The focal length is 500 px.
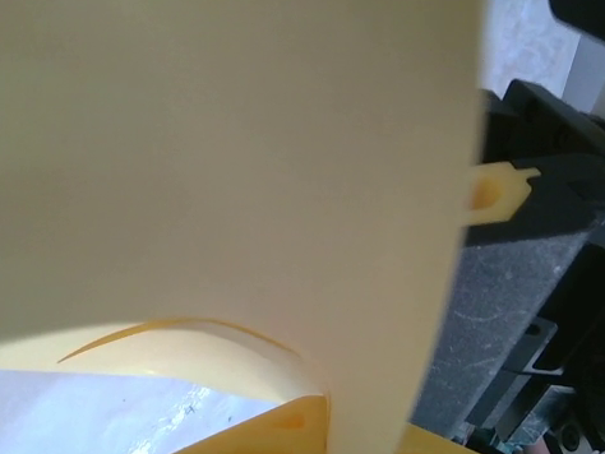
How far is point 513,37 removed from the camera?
0.292 meters

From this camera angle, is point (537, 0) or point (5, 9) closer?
point (5, 9)

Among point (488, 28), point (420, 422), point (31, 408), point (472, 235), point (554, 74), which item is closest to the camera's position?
point (472, 235)

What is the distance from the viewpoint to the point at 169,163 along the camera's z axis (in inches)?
3.95

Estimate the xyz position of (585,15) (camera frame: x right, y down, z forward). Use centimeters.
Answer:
(5.5, -4.1, 9.6)

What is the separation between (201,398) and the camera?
167mm

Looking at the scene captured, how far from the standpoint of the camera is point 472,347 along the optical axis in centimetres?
7.7

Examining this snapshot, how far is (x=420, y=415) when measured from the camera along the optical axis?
3.42 inches

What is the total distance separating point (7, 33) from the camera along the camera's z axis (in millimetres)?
78

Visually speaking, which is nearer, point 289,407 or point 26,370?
point 289,407

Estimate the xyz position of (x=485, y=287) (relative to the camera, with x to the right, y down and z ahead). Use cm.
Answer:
(2.6, 0.9, 7.0)

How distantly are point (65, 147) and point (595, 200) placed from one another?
0.288 feet

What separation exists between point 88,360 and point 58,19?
0.239 ft

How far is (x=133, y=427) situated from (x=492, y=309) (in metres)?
0.115

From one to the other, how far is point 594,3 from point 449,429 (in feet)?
0.279

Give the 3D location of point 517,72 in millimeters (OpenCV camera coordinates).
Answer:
(141, -102, 325)

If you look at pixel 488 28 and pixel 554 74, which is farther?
pixel 554 74

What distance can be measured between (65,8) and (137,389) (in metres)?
0.099

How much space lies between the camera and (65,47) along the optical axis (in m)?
0.085

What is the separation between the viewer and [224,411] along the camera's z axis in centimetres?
18.2

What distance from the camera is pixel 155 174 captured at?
0.100m

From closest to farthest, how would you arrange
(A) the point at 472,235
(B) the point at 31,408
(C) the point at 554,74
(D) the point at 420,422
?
(A) the point at 472,235 < (D) the point at 420,422 < (B) the point at 31,408 < (C) the point at 554,74
